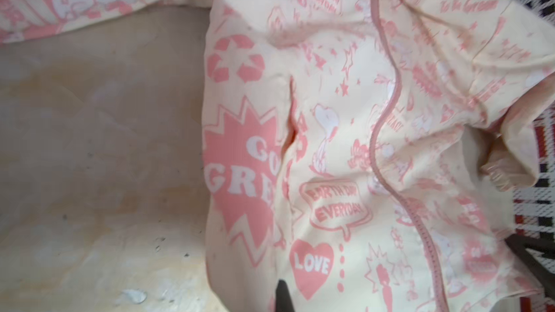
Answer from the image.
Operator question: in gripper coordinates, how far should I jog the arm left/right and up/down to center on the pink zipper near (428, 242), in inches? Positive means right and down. (5.9, 2.6)
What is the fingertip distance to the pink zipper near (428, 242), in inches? 7.5
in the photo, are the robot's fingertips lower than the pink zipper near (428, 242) yes
